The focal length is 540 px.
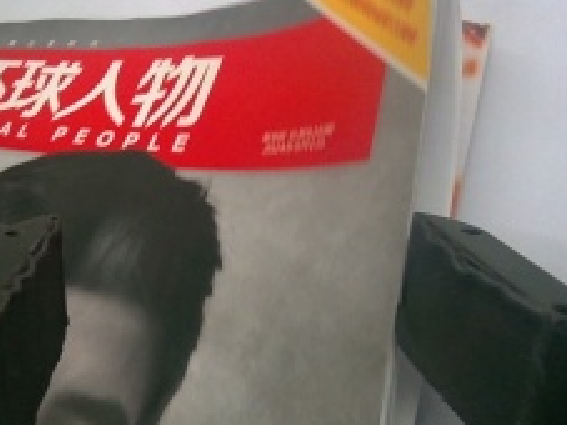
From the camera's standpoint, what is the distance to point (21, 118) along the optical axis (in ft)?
0.613

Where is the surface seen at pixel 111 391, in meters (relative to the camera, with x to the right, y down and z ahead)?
(-0.034, 0.036, 0.104)

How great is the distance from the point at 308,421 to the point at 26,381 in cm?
4.6

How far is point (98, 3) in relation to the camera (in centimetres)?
22.3

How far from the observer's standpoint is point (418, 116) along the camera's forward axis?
129 mm

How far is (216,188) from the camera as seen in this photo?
13.8 centimetres

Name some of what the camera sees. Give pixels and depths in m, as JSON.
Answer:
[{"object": "cover", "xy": [258, 231], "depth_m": 0.122}]

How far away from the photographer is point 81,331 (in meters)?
0.120

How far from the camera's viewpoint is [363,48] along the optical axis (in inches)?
6.01

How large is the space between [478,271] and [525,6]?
113mm

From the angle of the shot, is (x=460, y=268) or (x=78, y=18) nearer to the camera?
(x=460, y=268)

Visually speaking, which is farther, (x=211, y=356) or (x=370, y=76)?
(x=370, y=76)

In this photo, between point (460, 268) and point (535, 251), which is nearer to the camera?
point (460, 268)

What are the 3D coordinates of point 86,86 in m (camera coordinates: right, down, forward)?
(-0.071, -0.046, 0.186)

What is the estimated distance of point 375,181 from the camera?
0.392 feet

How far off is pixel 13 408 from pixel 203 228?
0.223 ft

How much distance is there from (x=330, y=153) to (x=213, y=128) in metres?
0.041

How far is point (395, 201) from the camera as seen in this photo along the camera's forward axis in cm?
11.3
